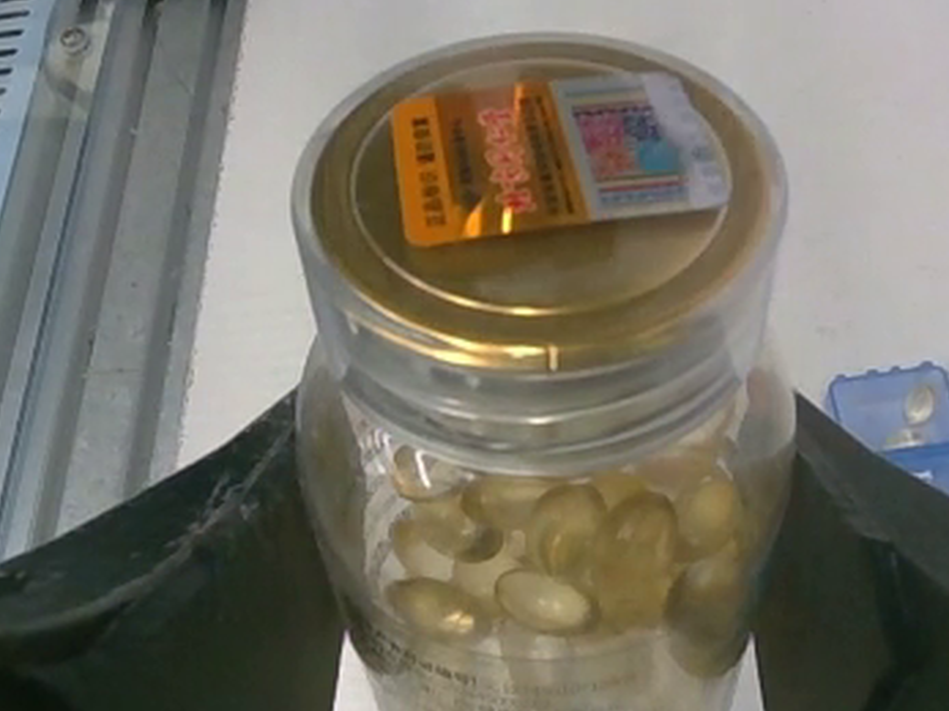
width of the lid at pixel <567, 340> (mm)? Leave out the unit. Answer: 36
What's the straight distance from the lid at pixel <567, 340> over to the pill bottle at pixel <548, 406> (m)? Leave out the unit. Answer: 0.007
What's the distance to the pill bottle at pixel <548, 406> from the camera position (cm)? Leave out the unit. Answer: 7.9
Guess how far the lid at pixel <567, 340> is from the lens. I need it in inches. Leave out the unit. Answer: 2.9
